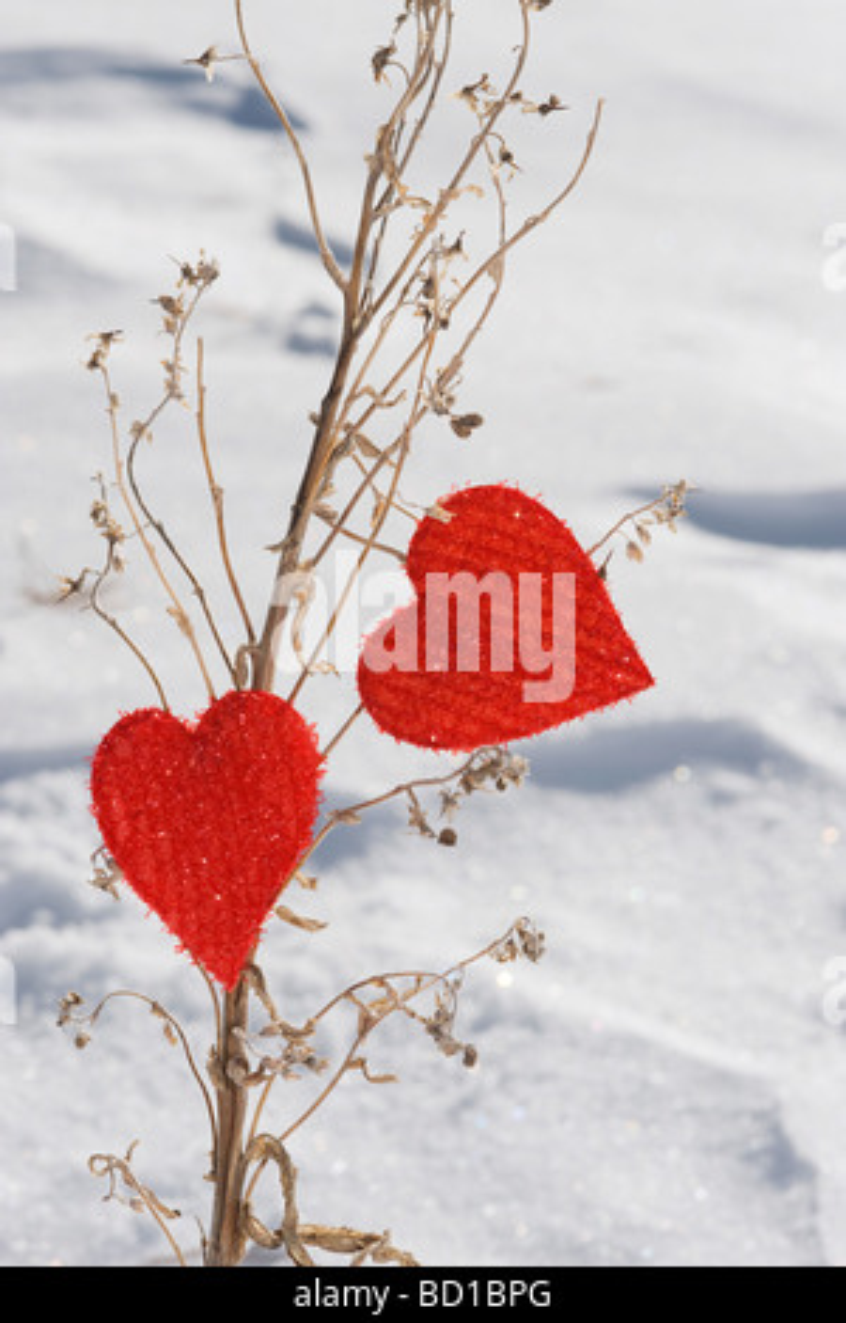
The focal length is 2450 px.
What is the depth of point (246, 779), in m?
0.606
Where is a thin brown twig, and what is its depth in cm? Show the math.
Position in the image: (218, 497)
Edges: (198, 339), (249, 641)
Size in pixels = √((249 − 198)² + (641 − 339)²) = 306 px
Real size ≈ 7.6 cm
Distance = focal length × real size ÷ size in pixels = 2450 × 7.6 ÷ 306 = 60.8 cm
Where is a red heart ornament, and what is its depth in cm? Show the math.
Position in the image: (509, 624)
Edges: (379, 726), (587, 557)
Size in pixels = √((587 − 379)² + (726 − 557)²) = 268 px
Real size ≈ 6.7 cm
Distance = focal length × real size ÷ size in pixels = 2450 × 6.7 ÷ 268 = 61.2 cm
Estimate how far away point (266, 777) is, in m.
0.605
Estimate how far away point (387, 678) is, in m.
0.608
